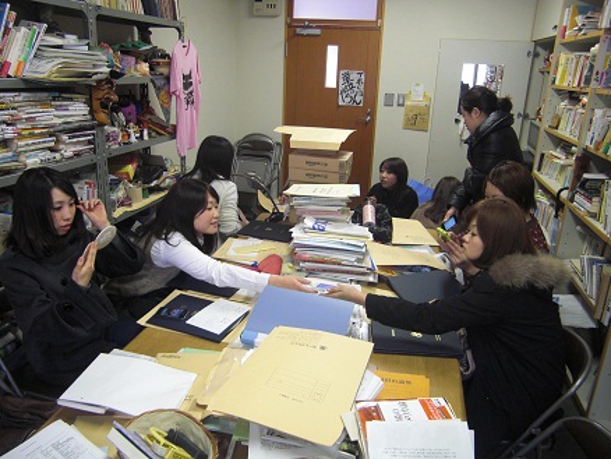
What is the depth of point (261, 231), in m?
2.619
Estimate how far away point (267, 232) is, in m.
2.619
